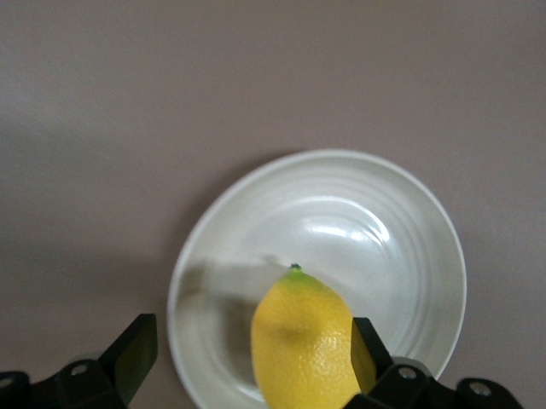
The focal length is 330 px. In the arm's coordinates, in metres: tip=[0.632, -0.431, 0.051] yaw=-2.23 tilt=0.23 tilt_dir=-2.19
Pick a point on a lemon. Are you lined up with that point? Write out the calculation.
Lemon: pixel (307, 349)
Spot straight below the gripper: (248, 316)
Error right in the picture ≈ 0.025 m
Error up in the picture ≈ -0.008 m
Picture right, in the arm's axes = (cos(yaw), sin(yaw)) = (cos(-2.23), sin(-2.23)) = (-0.612, -0.790)
Picture up, in the arm's axes = (-sin(yaw), cos(yaw)) = (0.790, -0.612)
Move = error right × picture right + error up × picture up = 0.025 × (-0.612, -0.790) + (-0.008) × (0.790, -0.612) = (-0.022, -0.015) m
New position = tip + move = (0.632, -0.431) + (-0.022, -0.015) = (0.610, -0.446) m
Distance to move = √((-0.022)² + (-0.015)²) = 0.027 m
Lined up (within 0.02 m)? 0.027 ≥ 0.02, so no
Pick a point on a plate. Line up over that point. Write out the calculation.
Plate: pixel (358, 221)
Spot straight below the gripper: (248, 316)
Error right in the picture ≈ 0.080 m
Error up in the picture ≈ 0.047 m
Picture right, in the arm's axes = (cos(yaw), sin(yaw)) = (cos(-2.23), sin(-2.23)) = (-0.612, -0.790)
Picture up, in the arm's axes = (-sin(yaw), cos(yaw)) = (0.790, -0.612)
Move = error right × picture right + error up × picture up = 0.080 × (-0.612, -0.790) + 0.047 × (0.790, -0.612) = (-0.012, -0.092) m
New position = tip + move = (0.632, -0.431) + (-0.012, -0.092) = (0.620, -0.523) m
Distance to move = √((-0.012)² + (-0.092)²) = 0.093 m
Lined up before the move (within 0.02 m)? 0.093 ≥ 0.02, so no
